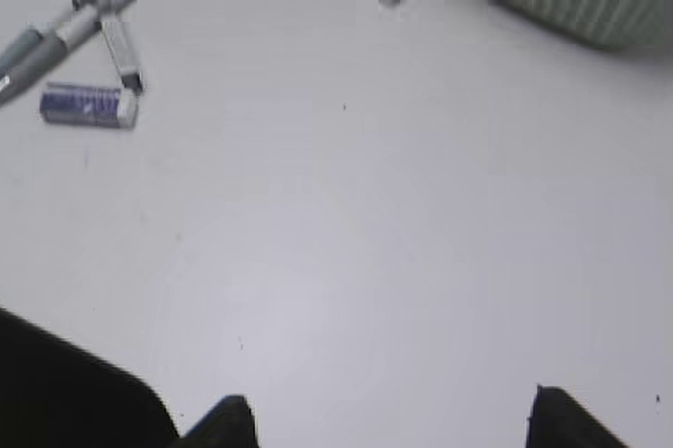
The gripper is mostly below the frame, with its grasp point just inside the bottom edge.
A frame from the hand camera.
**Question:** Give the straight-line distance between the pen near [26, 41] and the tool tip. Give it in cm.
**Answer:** 39.4 centimeters

